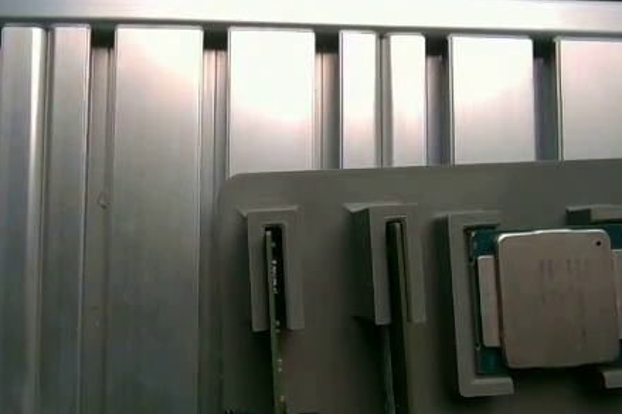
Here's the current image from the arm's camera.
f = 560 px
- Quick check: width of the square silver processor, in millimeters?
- 39 millimeters
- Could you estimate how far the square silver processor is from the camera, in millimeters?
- 175 millimeters
